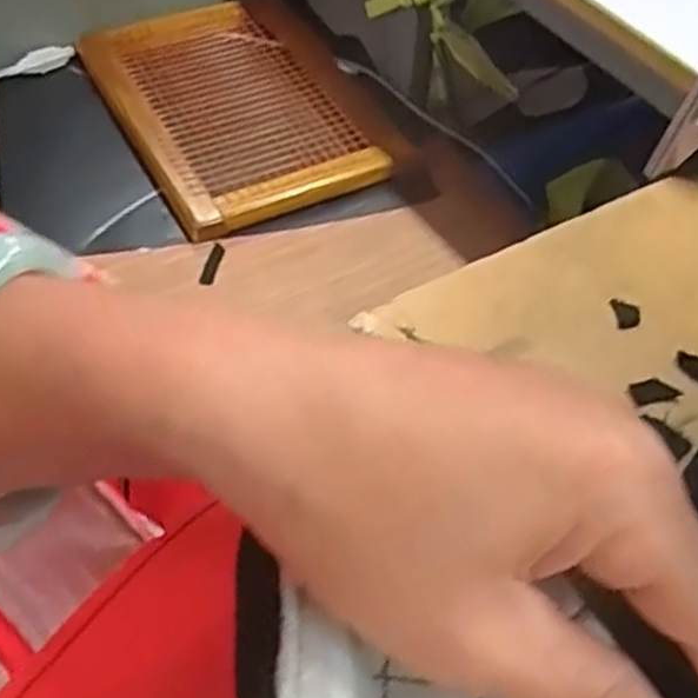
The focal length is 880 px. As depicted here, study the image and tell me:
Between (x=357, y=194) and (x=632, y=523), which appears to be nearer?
(x=632, y=523)

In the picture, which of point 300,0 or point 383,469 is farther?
point 300,0

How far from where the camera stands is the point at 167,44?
3.193ft

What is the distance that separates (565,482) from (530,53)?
1.075m

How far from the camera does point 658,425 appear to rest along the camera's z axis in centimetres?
38.6

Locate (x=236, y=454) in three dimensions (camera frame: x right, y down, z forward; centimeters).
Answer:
(-2.1, 2.0, 16.6)

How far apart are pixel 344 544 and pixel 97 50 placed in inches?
35.48

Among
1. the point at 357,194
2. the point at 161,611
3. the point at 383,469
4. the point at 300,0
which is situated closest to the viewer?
the point at 383,469

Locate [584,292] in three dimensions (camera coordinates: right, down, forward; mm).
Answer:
(118, -28, 438)

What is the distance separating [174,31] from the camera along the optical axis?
96.7 centimetres

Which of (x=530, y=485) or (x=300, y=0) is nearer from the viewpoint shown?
(x=530, y=485)

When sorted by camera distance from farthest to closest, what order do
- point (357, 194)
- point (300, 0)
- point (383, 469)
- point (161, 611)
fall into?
point (300, 0) > point (357, 194) > point (161, 611) > point (383, 469)

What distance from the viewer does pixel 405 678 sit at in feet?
0.652

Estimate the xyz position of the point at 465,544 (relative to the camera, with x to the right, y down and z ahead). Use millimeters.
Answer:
(21, 36, 161)

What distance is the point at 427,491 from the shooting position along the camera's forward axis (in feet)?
0.525

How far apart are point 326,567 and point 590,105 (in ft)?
3.198

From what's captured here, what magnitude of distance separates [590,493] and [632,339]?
0.277 m

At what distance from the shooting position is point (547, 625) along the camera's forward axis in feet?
0.568

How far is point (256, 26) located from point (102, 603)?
0.893 metres

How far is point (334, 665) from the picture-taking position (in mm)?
180

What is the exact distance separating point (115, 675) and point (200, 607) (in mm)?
27

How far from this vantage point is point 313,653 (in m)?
0.179

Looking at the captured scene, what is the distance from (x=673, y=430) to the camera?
387mm
